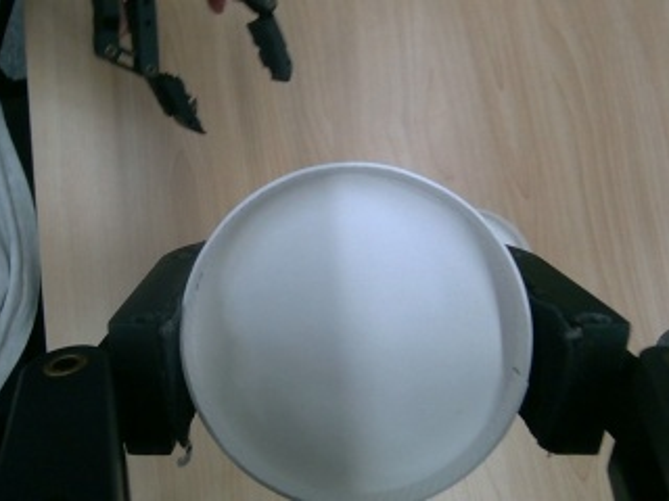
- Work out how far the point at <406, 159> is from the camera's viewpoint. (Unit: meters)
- 0.391 m
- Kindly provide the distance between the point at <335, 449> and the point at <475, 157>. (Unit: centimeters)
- 35.8 cm
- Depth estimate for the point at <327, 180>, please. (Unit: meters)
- 0.080 m
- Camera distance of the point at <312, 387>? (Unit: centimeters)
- 7.8 cm
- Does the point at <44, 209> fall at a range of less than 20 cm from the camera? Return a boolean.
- false
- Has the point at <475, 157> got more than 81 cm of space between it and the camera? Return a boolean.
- false
